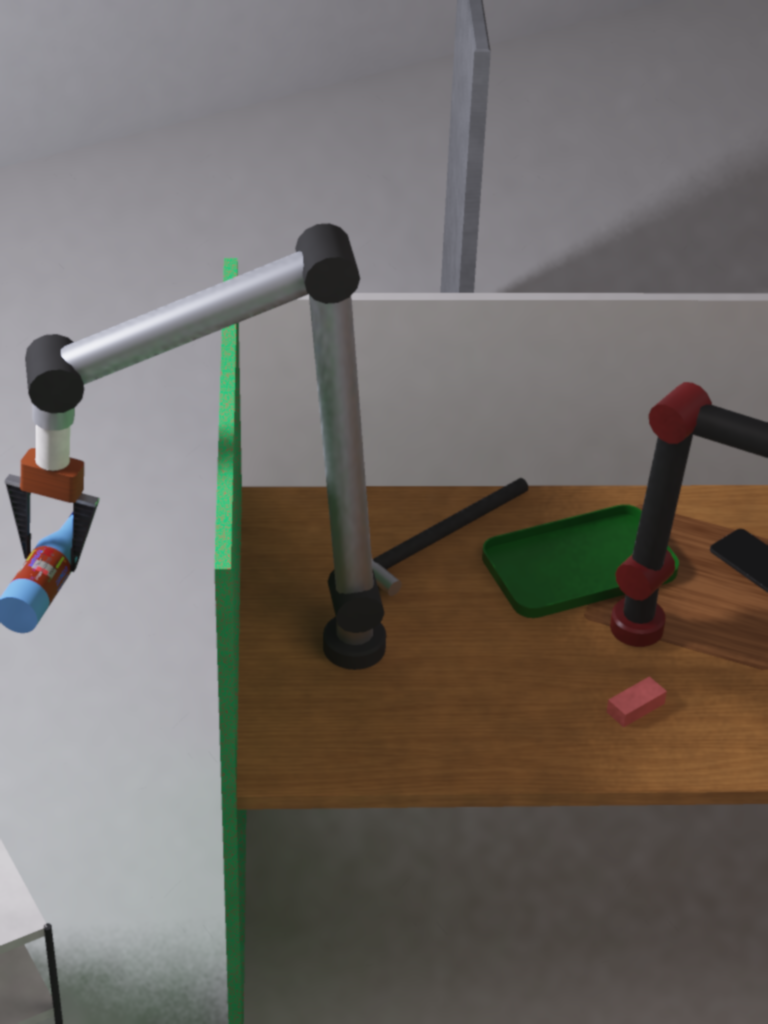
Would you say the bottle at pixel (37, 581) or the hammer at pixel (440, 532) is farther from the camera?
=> the hammer
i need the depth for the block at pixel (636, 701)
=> approximately 2.99 m
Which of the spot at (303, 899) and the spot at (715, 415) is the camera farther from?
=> the spot at (303, 899)
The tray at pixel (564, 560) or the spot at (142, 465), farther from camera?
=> the spot at (142, 465)
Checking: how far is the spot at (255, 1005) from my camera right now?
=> approximately 3.39 m
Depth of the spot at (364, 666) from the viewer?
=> approximately 3.05 m
